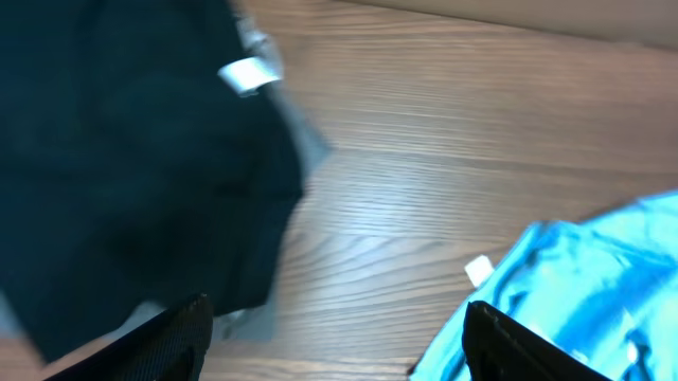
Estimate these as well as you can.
To grasp the blue fabric @ (x=583, y=282), the jaws have to slide right.
The left-right offset of the black garment @ (x=152, y=179) with respect to the end effector is 11.9 cm to the left.
Looking down the gripper's axis, the fingertips are behind the black garment @ (x=152, y=179) by 12.8 cm.
Ignoring sideways offset, the blue fabric @ (x=583, y=282) is ahead of the fingertips along the gripper's axis by 21.2 cm.
